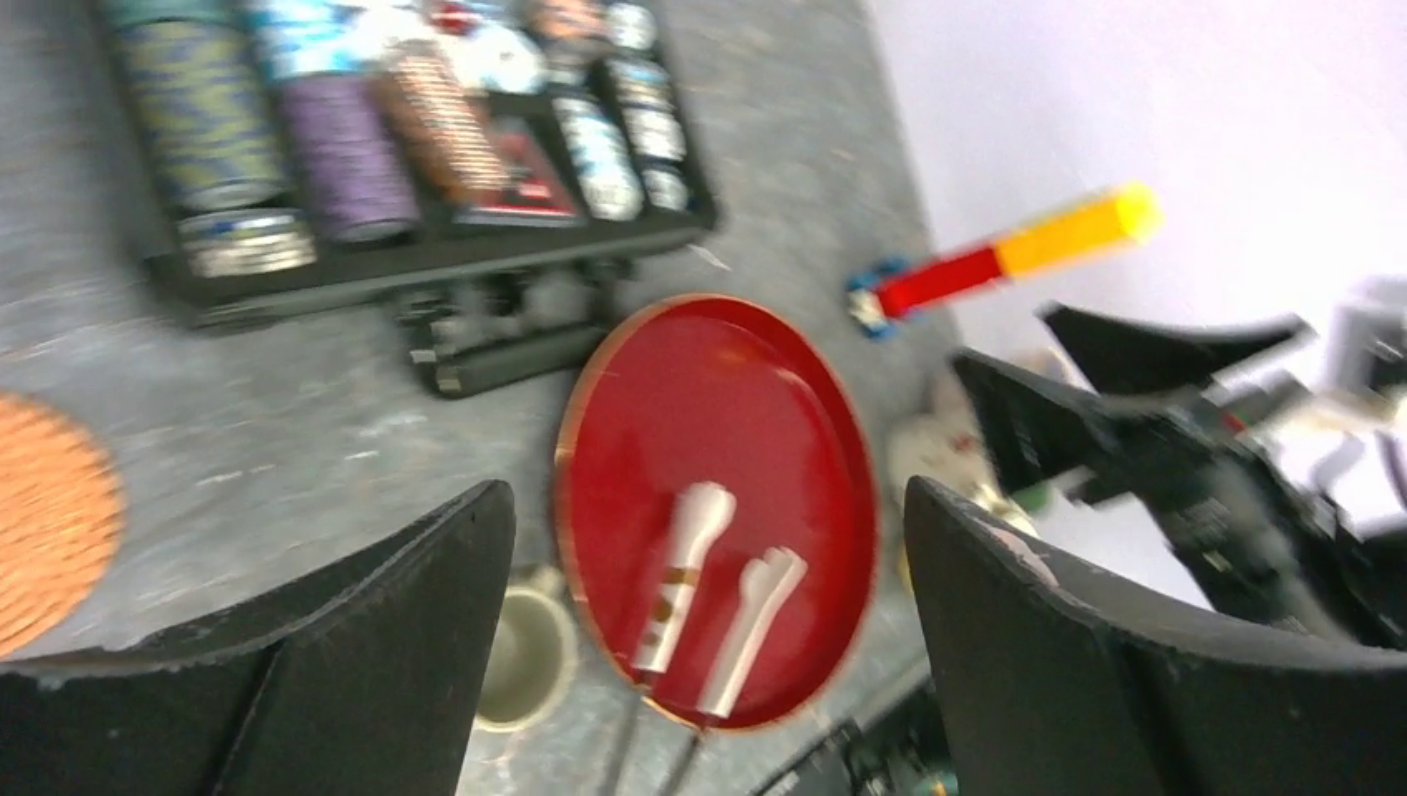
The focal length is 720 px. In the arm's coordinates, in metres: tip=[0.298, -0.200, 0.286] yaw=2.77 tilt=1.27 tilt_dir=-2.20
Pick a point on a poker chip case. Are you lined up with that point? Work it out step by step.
Poker chip case: at (344, 173)
Where the gripper would land if lowered vertically: (343, 564)
Gap right in the picture ≈ -0.040 m
Gap up in the picture ≈ 0.167 m
Picture right, in the arm's axes = (cos(yaw), sin(yaw)) = (cos(2.77), sin(2.77)) = (-0.932, 0.363)
Picture up, in the arm's axes = (-sin(yaw), cos(yaw)) = (-0.363, -0.932)
Move = gap right · picture right + gap up · picture up = -0.040 · (-0.932, 0.363) + 0.167 · (-0.363, -0.932) = (-0.023, -0.170) m
Target = tip + move = (0.298, -0.200) + (-0.023, -0.170) = (0.275, -0.370) m
Length of the move = √((-0.023)² + (-0.170)²) = 0.172 m
Lined up (within 0.02 m)? 0.172 ≥ 0.02, so no
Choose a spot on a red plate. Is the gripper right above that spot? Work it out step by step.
Red plate: at (710, 402)
Where the gripper would land if lowered vertically: (343, 564)
Gap right in the picture ≈ 0.234 m
Gap up in the picture ≈ 0.128 m
Picture right, in the arm's axes = (cos(yaw), sin(yaw)) = (cos(2.77), sin(2.77)) = (-0.932, 0.363)
Picture up, in the arm's axes = (-sin(yaw), cos(yaw)) = (-0.363, -0.932)
Move = gap right · picture right + gap up · picture up = 0.234 · (-0.932, 0.363) + 0.128 · (-0.363, -0.932) = (-0.265, -0.034) m
Target = tip + move = (0.298, -0.200) + (-0.265, -0.034) = (0.033, -0.234) m
Length of the move = √((-0.265)² + (-0.034)²) = 0.267 m
Lined up (within 0.02 m)? 0.267 ≥ 0.02, so no
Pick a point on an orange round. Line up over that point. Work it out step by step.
Orange round: at (60, 490)
Where the gripper would land if lowered vertically: (343, 564)
Gap right in the picture ≈ -0.109 m
Gap up in the picture ≈ 0.024 m
Picture right, in the arm's axes = (cos(yaw), sin(yaw)) = (cos(2.77), sin(2.77)) = (-0.932, 0.363)
Picture up, in the arm's axes = (-sin(yaw), cos(yaw)) = (-0.363, -0.932)
Move = gap right · picture right + gap up · picture up = -0.109 · (-0.932, 0.363) + 0.024 · (-0.363, -0.932) = (0.093, -0.062) m
Target = tip + move = (0.298, -0.200) + (0.093, -0.062) = (0.391, -0.262) m
Length of the move = √(0.093² + (-0.062)²) = 0.112 m
Lined up to begin with (within 0.02 m)? 0.112 ≥ 0.02, so no
